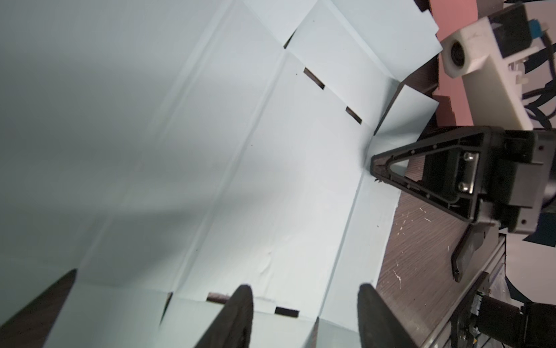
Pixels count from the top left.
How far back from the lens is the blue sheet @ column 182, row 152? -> 11.7cm.
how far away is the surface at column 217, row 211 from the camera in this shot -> 12.8cm.
